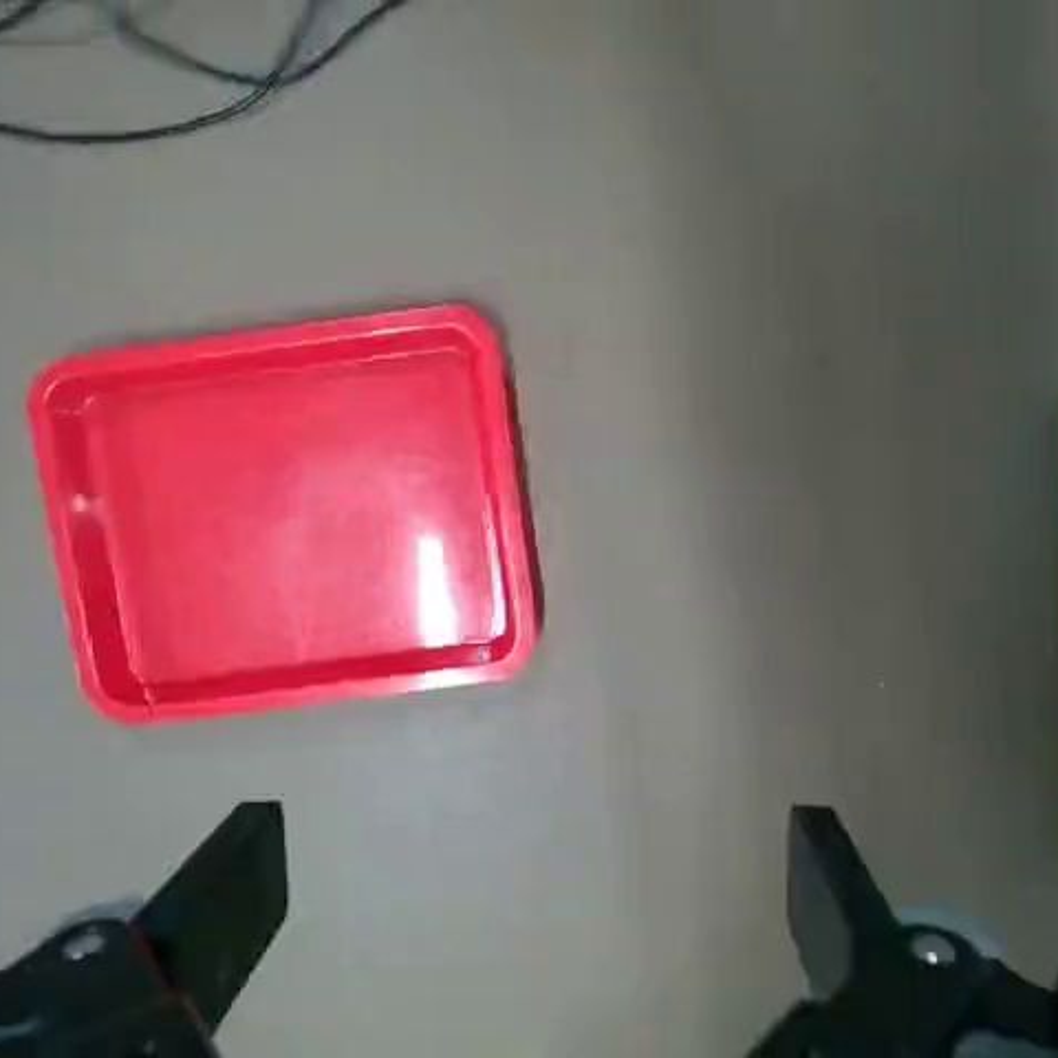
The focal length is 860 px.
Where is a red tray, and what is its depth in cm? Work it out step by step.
Position in the image: (287, 508)
Edge pixels: (53, 547), (519, 486)
Apparent size = √((519 − 53)² + (547 − 486)²) = 470 px
Physical size ≈ 33.4 cm
Depth = focal length × physical size / apparent size = 860 × 33.4 / 470 = 61.1 cm
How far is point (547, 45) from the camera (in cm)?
58.6
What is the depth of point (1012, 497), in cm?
61.5
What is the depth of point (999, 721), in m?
0.63
